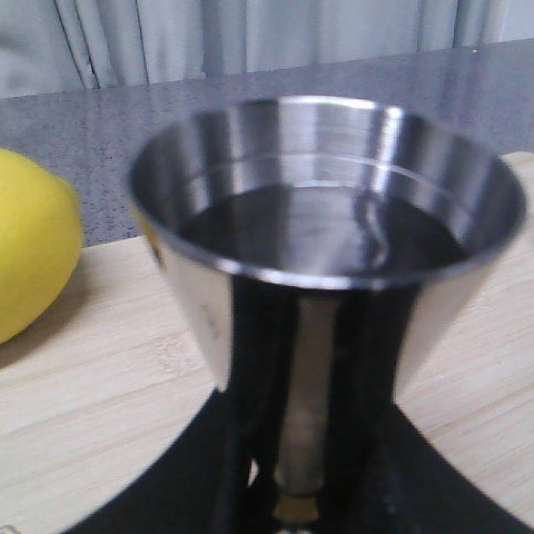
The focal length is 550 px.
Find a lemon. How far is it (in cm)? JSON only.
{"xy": [0, 250], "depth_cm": 17.5}
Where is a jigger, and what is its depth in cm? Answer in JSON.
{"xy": [323, 256], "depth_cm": 9.3}
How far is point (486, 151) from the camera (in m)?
0.080
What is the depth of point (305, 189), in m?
0.097
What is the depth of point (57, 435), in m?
0.169
